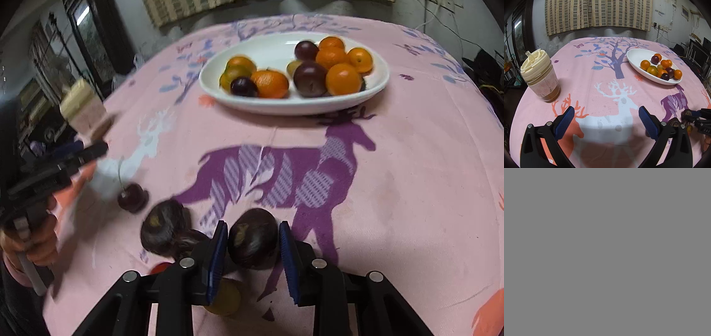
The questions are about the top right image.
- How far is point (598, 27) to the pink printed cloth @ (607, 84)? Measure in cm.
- That's roughly 98.5 centimetres.
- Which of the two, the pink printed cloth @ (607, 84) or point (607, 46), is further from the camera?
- Farther: point (607, 46)
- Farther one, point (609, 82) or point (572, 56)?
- Point (572, 56).
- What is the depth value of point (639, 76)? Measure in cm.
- I'd say 24.1 centimetres.
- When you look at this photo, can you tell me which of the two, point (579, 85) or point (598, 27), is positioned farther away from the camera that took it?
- The more distant is point (598, 27).
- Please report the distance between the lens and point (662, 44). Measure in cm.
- That's 55.4 centimetres.
